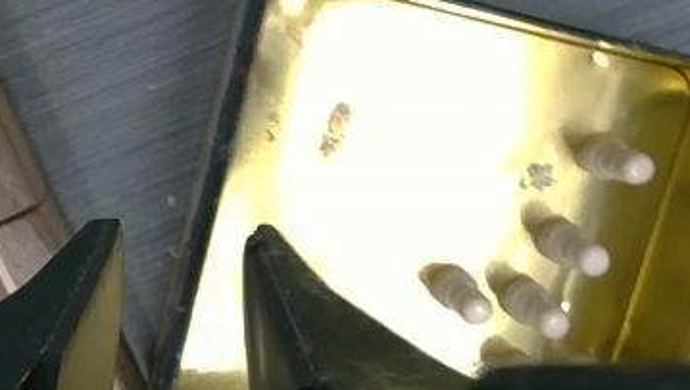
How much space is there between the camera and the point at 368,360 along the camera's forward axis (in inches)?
3.38

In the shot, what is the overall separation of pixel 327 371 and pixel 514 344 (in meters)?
0.263

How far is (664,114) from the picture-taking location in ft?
1.073

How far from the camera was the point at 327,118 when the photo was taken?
0.975 ft

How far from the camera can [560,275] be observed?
331mm

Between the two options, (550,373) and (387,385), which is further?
(387,385)

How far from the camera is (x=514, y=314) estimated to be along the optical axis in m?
0.321

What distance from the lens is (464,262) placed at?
1.057 ft

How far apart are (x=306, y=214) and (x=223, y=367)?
0.214ft

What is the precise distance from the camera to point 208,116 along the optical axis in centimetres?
28.8

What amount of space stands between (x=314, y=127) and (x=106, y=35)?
0.080 meters

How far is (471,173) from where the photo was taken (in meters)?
0.315

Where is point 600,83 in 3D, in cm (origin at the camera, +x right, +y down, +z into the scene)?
(9.0, -4.1, 31.9)

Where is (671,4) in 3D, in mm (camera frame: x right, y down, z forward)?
(116, -69, 321)

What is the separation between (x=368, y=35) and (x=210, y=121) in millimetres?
63

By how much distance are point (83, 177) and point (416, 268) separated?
12.6 cm

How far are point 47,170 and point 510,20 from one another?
162 millimetres

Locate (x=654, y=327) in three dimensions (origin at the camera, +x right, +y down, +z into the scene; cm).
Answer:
(10.8, 4.7, 32.3)

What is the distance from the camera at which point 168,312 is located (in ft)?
0.945
